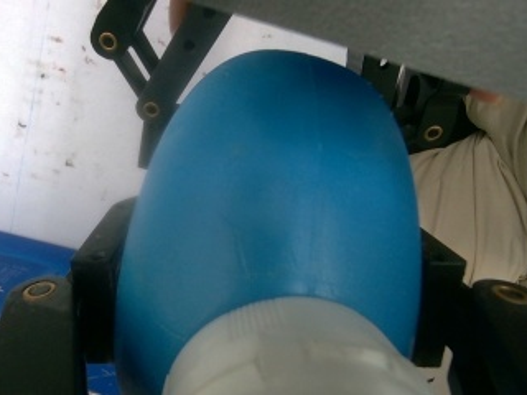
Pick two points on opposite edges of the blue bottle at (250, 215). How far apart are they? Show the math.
Actual size ≈ 5.8 cm
Edges: (129, 234), (412, 191)
Size in pixels = √((412 − 129)² + (234 − 191)²) = 286 px
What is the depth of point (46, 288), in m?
0.072
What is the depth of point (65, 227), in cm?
33.7
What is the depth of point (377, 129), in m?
0.072
